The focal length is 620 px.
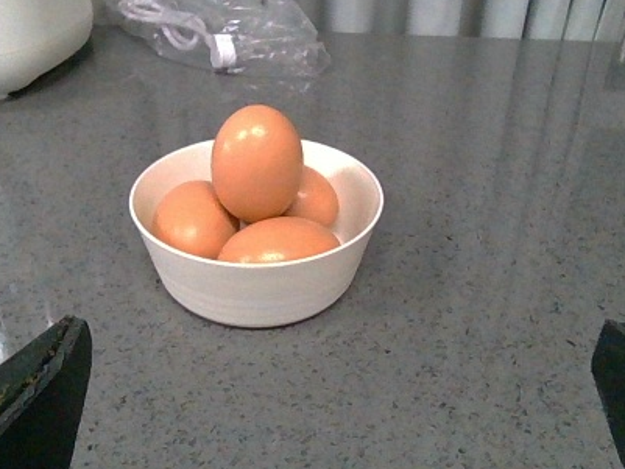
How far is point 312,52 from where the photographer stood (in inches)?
22.19

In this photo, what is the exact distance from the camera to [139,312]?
29.0 cm

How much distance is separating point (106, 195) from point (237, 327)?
0.148 m

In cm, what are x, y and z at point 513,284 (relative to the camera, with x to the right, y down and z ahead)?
(10.1, 2.5, 31.9)

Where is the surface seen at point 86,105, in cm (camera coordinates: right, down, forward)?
(-18.6, -10.6, 49.5)

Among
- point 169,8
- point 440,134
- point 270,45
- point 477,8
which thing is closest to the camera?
point 440,134

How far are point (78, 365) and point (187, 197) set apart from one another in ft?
0.681

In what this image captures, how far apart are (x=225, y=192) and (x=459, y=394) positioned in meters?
0.132

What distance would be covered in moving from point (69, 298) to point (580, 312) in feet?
0.804

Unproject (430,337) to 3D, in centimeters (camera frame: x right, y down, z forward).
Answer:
(5.3, 4.6, 28.5)

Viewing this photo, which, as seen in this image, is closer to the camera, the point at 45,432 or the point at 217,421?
the point at 45,432

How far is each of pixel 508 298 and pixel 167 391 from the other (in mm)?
168

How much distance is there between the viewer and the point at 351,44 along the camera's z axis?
25.91 inches

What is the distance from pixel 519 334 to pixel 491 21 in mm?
514

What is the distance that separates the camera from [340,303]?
30.2 centimetres

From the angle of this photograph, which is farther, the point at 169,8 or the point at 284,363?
the point at 169,8

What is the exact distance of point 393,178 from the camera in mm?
410

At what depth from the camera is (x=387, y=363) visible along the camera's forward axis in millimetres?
270

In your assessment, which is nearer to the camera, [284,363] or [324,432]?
[324,432]

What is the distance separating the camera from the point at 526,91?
0.555m

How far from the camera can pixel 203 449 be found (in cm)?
23.0

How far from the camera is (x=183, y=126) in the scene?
468mm

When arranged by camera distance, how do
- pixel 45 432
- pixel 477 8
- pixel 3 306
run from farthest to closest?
pixel 477 8 → pixel 3 306 → pixel 45 432
